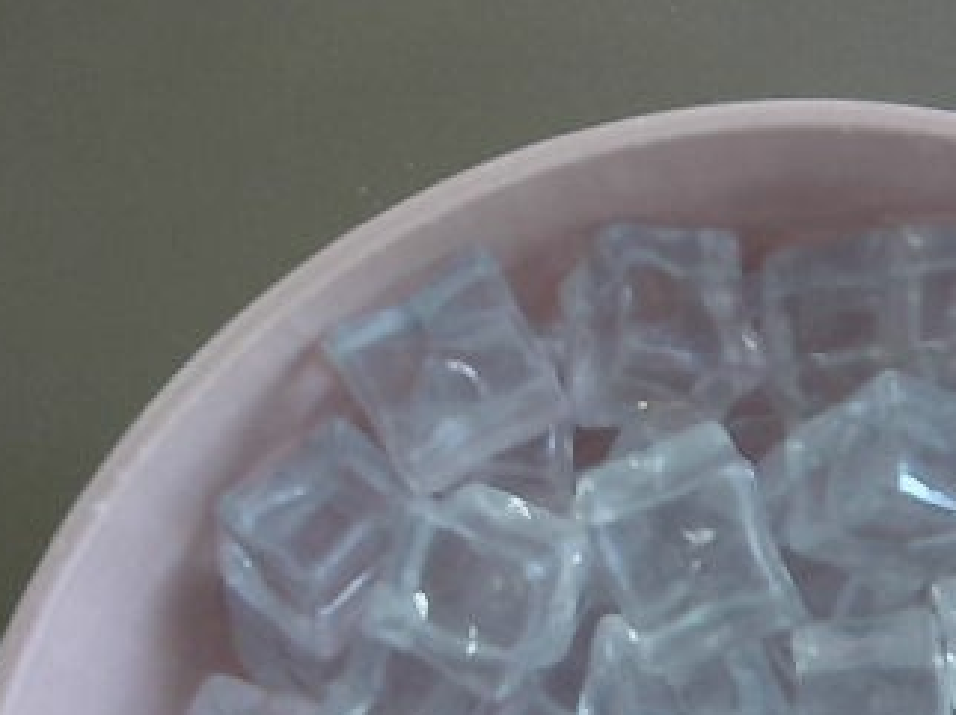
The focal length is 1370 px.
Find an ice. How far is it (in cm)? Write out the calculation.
Location: (452, 375)
Endpoints: (371, 418), (530, 326)
Apparent size = √((530 - 371)² + (418 - 326)²) = 184 px
Actual size ≈ 2.5 cm
Distance = focal length · actual size / apparent size = 1370 · 2.5 / 184 = 18.6 cm
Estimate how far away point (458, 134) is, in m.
0.26
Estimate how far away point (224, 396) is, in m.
0.17
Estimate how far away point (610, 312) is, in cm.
18.9
